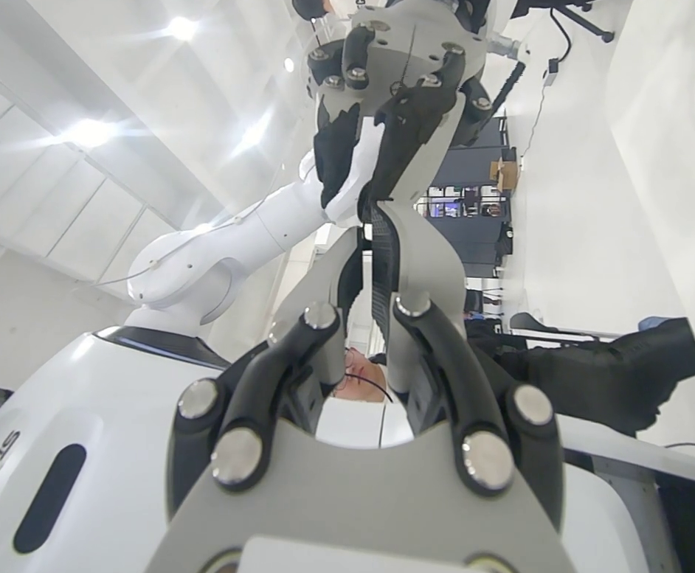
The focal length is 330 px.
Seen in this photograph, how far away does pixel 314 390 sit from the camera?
89 millimetres

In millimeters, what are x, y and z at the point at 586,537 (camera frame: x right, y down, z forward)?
(189, 191, 291)

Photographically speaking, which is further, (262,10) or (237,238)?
(262,10)

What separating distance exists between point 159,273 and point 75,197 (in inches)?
164.47

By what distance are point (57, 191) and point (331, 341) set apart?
4.593 m

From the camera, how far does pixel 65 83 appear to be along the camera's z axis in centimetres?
310.5

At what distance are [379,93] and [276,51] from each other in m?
5.946

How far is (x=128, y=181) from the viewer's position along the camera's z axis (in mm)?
3895

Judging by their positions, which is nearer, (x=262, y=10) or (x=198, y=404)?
(x=198, y=404)

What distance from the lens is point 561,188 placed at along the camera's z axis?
2488 millimetres

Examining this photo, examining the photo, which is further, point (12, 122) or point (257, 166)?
point (257, 166)

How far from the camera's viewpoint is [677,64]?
19.3 cm

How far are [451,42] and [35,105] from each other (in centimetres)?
446.3

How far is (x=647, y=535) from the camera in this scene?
1.301ft

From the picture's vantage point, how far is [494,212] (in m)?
4.243

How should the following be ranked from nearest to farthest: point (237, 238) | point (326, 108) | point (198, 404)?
1. point (198, 404)
2. point (326, 108)
3. point (237, 238)

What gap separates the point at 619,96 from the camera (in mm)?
273

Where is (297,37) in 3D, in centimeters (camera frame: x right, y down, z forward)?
(-86.1, -424.2, 491.3)

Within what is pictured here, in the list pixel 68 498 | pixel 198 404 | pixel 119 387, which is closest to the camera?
pixel 198 404

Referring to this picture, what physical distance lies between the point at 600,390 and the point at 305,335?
2.905ft

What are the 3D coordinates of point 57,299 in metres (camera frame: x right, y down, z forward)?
(-3.109, 0.074, 3.811)

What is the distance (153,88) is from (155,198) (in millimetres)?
1340

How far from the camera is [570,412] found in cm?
83.5
